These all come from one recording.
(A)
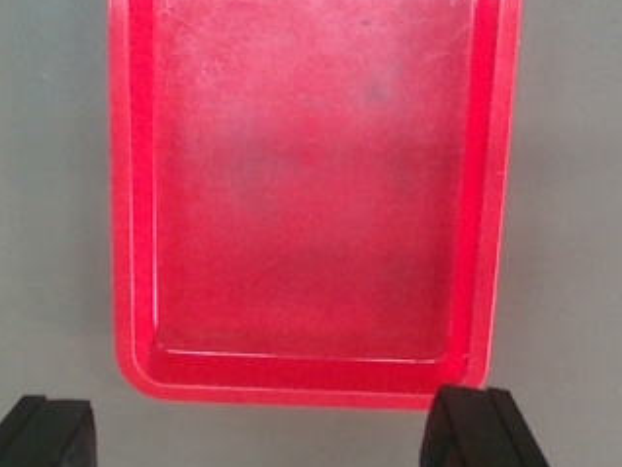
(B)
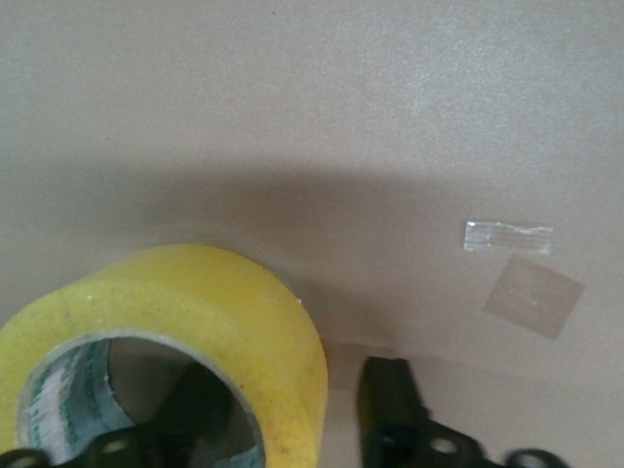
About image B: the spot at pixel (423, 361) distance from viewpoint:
0.173 m
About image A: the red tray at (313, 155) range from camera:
0.529 m
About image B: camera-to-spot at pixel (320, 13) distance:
0.153 m
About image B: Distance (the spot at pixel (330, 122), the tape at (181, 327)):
0.084 m
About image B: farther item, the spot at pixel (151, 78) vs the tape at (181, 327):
the spot at pixel (151, 78)
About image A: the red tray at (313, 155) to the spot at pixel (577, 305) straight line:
0.223 m
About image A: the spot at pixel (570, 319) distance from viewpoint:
0.561 m
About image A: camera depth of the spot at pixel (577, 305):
0.558 m
